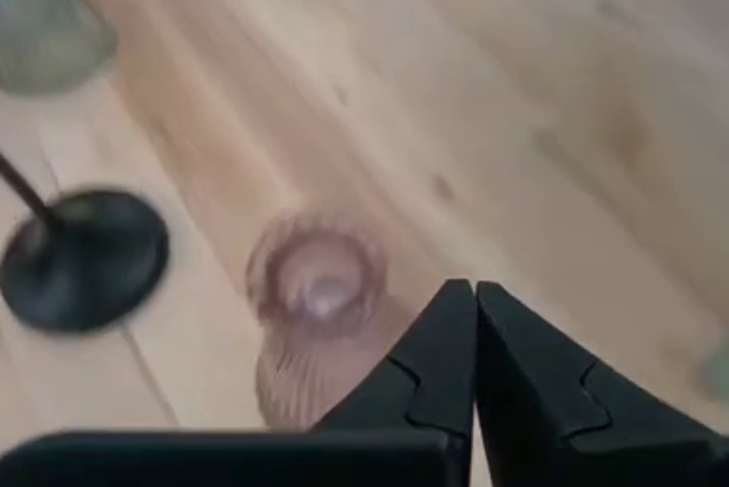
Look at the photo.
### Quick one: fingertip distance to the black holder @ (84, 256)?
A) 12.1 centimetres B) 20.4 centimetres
B

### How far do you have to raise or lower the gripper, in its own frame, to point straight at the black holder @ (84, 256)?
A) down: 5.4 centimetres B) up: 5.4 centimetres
A

